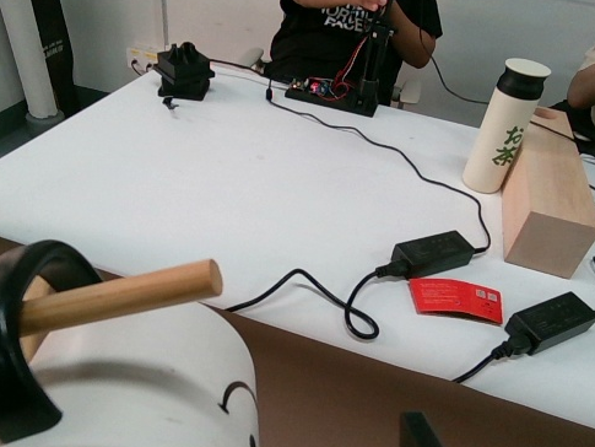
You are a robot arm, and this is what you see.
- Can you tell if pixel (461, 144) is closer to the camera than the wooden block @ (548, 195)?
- nope
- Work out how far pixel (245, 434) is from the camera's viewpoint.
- approximately 14.7 centimeters
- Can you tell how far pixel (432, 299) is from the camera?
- approximately 60.1 centimeters
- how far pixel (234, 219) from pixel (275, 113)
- approximately 37.0 centimeters
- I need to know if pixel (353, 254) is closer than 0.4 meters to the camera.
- nope
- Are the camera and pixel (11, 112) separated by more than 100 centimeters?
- yep
